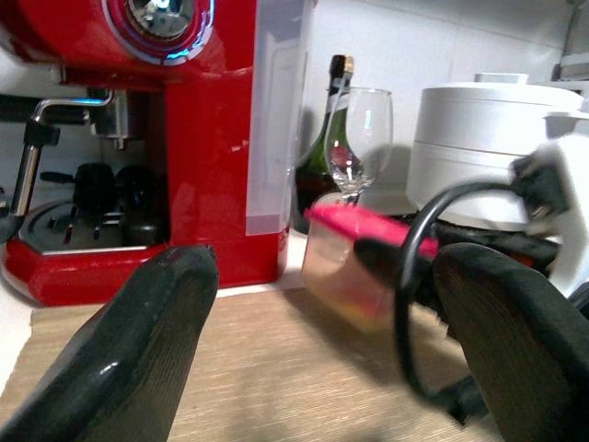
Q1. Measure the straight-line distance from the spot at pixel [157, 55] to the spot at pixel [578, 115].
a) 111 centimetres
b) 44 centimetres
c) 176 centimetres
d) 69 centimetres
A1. b) 44 centimetres

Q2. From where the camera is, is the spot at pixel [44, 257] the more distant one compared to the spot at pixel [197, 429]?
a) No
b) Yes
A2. b) Yes

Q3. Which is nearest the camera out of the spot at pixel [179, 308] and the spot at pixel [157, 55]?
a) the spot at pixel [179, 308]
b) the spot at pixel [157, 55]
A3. a) the spot at pixel [179, 308]

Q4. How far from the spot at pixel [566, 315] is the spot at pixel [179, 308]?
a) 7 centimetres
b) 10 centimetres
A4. a) 7 centimetres

